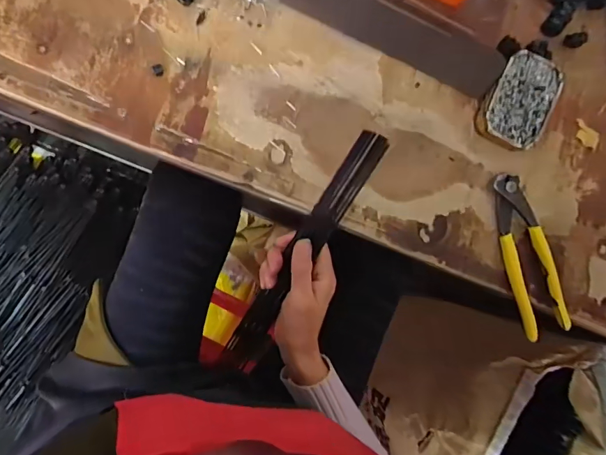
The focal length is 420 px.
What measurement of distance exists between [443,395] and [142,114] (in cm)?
58.9

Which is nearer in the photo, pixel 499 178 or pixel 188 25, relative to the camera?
pixel 188 25

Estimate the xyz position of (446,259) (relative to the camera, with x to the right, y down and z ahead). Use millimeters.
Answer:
(142, 31, 433)

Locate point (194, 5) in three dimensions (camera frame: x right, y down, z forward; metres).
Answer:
(-0.099, -0.202, 0.379)

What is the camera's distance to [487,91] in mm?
421

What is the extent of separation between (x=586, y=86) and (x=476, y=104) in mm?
117

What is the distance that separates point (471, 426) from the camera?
0.609 meters

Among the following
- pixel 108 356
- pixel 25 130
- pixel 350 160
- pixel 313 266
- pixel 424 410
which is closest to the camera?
pixel 350 160

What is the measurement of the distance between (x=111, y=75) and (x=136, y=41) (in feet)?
0.124

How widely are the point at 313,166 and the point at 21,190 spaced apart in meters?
0.829

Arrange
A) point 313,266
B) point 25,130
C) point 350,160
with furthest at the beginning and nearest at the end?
point 25,130 → point 313,266 → point 350,160

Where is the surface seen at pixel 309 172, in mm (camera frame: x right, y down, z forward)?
(5, -53, 407)

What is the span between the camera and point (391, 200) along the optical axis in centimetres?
42.6

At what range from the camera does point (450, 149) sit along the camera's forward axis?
0.433 metres

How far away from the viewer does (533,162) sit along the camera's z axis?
1.438 feet

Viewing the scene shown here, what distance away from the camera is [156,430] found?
0.895ft

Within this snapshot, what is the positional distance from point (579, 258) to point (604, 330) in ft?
0.305

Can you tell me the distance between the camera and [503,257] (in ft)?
1.437

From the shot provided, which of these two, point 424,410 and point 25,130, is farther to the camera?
point 25,130

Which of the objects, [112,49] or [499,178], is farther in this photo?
[499,178]

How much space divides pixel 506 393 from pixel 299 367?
356 millimetres

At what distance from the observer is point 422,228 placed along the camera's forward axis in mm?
430

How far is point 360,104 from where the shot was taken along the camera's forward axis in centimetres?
41.6
